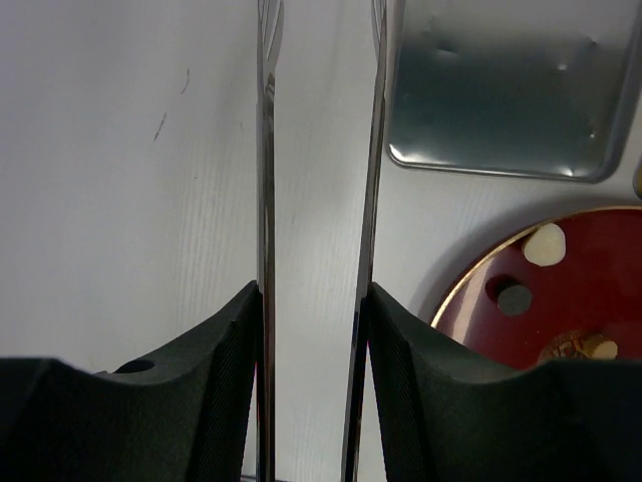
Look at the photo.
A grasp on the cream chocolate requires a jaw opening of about 3.4 centimetres.
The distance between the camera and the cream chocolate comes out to 31.0 centimetres.
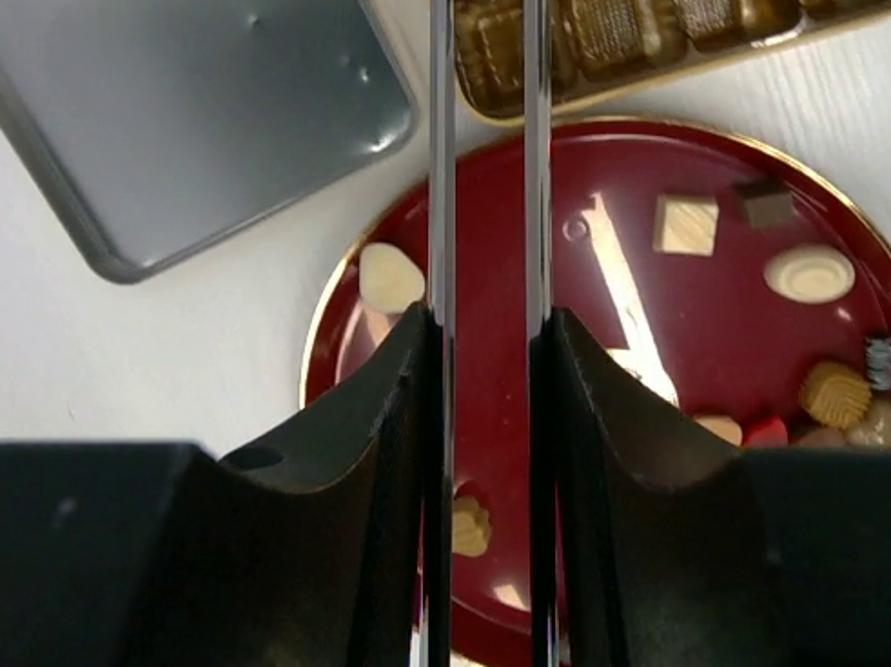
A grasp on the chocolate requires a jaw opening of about 2.7 centimetres.
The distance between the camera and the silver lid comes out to 33.4 centimetres.
